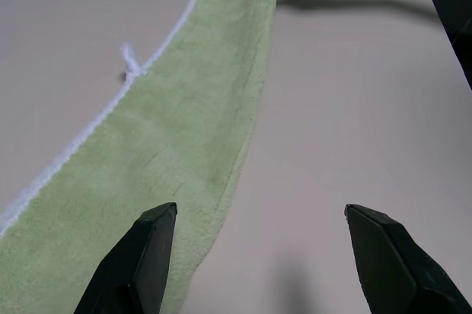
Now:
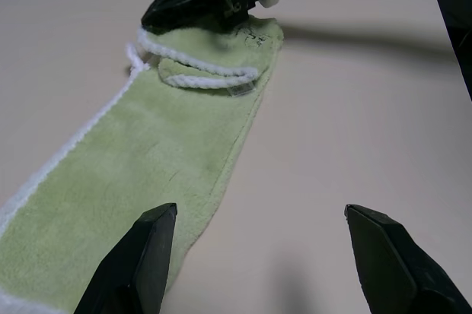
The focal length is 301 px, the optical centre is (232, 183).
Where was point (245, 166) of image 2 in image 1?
[251, 178]
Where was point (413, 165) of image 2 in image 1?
[426, 173]
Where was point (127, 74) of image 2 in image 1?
[122, 81]
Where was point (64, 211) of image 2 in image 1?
[58, 231]
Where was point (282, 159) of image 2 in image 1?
[290, 169]
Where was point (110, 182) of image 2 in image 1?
[108, 198]
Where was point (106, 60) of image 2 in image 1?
[99, 65]
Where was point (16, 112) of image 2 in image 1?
[4, 122]
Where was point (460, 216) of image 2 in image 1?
out of view
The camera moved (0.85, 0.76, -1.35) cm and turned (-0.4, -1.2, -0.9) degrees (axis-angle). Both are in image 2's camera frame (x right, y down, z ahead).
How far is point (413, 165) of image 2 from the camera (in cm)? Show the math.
Match in image 1: (426, 173)
Lens distortion: small
Without the rotation = (426, 173) rotated by (0.4, 1.2, 0.9) degrees = (435, 174)
Disparity in x = 435 − 413 = 22 px
Pixels from centre = 435 − 232 = 203 px
Depth = (focal length × move right − pixels from centre × move ahead) / disparity = (301 × 0.85 − 203 × (-1.35)) / 22 = (255.85 − (-274.05)) / 22 = 529.9 / 22 = 24.1 cm
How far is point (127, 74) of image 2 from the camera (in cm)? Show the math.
Match in image 1: (122, 81)
Lens distortion: small
Without the rotation = (122, 81) rotated by (0.4, 1.2, 0.9) degrees = (130, 78)
Disparity in y = 78 − 74 = 4 px, too small to triangulate
Depth ≈ 30.5 cm
